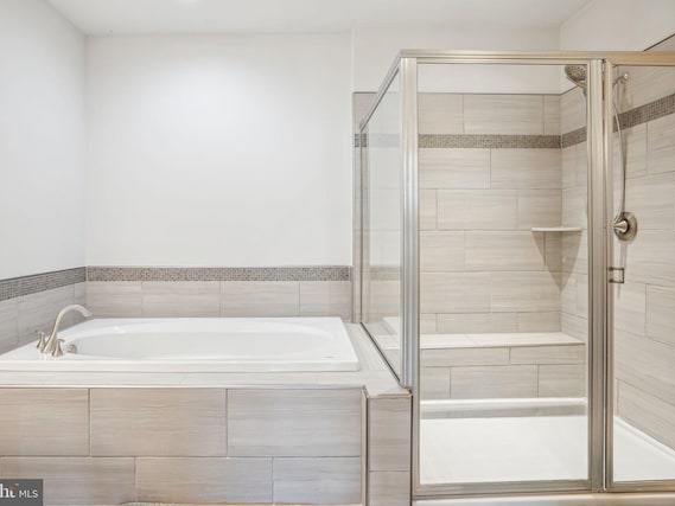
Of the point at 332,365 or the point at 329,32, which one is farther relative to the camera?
the point at 329,32

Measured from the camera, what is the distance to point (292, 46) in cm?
339

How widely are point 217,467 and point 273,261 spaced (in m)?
1.58

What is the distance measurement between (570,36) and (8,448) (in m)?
3.68

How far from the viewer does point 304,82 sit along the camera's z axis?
11.1 feet

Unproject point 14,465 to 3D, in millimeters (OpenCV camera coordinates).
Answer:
(-1300, 855, 2055)

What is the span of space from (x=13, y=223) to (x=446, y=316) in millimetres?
2218

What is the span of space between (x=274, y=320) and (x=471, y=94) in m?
1.93

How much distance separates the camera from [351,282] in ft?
11.2

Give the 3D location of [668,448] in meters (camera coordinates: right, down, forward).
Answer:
(1.33, 0.78, 2.03)

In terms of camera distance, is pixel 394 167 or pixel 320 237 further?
pixel 320 237

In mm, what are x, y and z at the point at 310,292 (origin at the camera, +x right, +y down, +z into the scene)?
(-184, 263, 3423)

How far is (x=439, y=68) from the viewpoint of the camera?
6.43ft

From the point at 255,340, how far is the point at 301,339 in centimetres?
29

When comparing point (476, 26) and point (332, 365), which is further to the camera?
point (476, 26)

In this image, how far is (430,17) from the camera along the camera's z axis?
10.3 ft

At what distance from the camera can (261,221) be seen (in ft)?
11.2

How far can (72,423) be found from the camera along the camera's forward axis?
2.06m

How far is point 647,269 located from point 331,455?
1468 mm

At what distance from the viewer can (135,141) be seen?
3375 mm

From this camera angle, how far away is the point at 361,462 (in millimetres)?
2062
